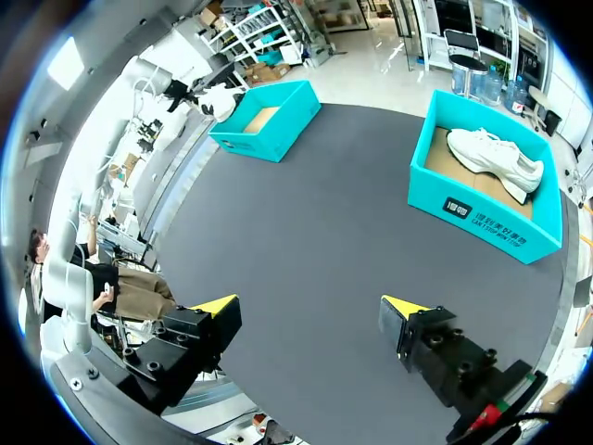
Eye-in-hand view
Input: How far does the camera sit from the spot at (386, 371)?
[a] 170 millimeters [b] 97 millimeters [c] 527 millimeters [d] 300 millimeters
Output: d
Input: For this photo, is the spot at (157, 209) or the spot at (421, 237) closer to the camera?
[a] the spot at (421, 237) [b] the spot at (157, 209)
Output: a
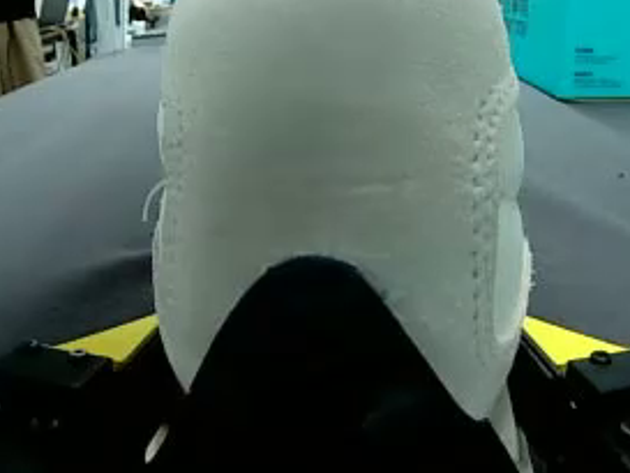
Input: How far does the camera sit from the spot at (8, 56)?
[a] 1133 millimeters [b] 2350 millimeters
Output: a
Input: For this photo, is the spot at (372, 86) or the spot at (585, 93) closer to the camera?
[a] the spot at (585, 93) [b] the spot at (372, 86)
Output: b
